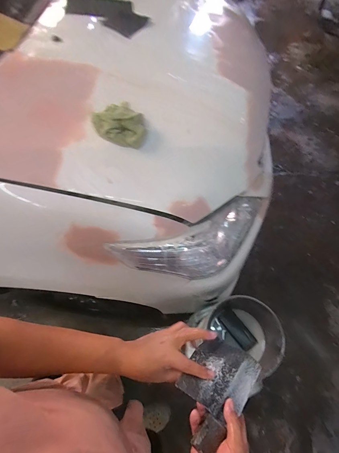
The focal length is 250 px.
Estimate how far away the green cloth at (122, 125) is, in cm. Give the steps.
Edges: (92, 125), (146, 125)
Real size ~ 13.3 cm
Size in pixels = 146 - 92 = 54 px
Distance = focal length * real size / size in pixels = 250 * 13.3 / 54 = 61.6 cm
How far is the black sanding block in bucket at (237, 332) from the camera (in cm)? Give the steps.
Edges: (222, 310), (252, 348)
Real size ~ 17.2 cm
Size in pixels = sqrt((252 - 222)**2 + (348 - 310)**2) = 48 px
Distance = focal length * real size / size in pixels = 250 * 17.2 / 48 = 89.6 cm
